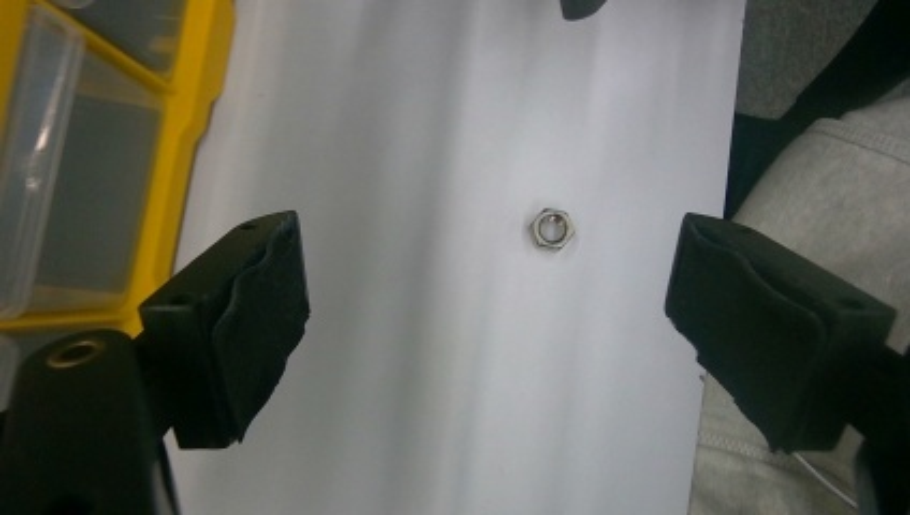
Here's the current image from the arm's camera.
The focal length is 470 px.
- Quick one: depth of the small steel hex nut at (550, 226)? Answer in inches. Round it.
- about 10 inches
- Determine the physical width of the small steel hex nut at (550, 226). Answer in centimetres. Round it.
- about 2 centimetres
